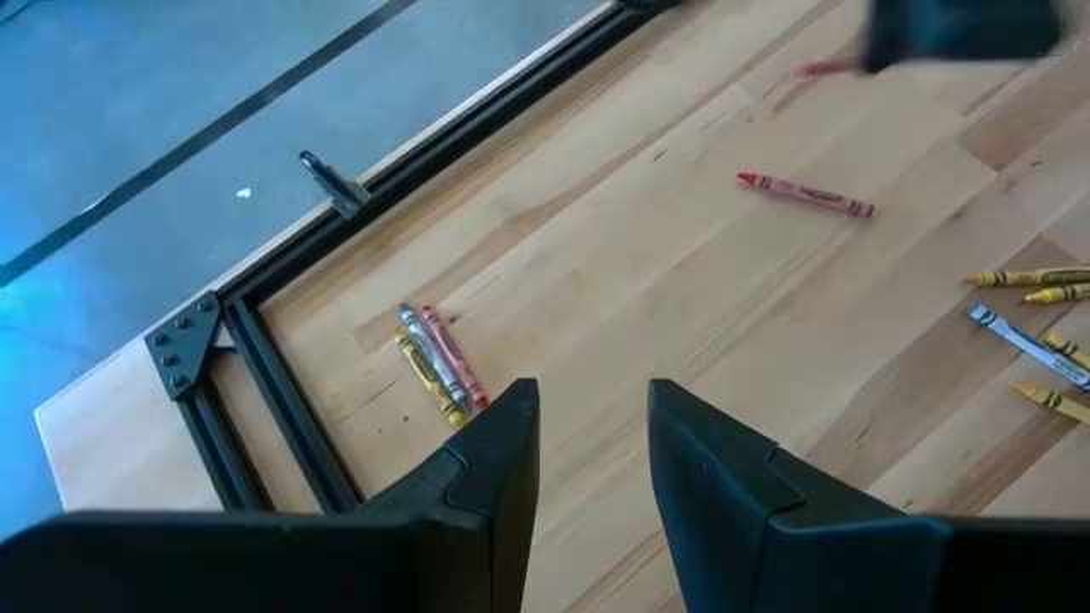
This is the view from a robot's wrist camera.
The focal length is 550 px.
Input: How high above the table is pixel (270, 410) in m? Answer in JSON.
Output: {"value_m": 0.020}
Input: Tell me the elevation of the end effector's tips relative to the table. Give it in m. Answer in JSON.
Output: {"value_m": 0.247}
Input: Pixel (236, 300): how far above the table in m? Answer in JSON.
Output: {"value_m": 0.019}
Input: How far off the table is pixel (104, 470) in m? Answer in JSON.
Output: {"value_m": 0.000}
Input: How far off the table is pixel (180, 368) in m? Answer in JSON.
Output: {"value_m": 0.023}
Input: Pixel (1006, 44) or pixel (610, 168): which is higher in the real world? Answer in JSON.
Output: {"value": "pixel (1006, 44)"}
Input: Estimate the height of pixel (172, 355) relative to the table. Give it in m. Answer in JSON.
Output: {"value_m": 0.024}
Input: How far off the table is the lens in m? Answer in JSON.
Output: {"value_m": 0.357}
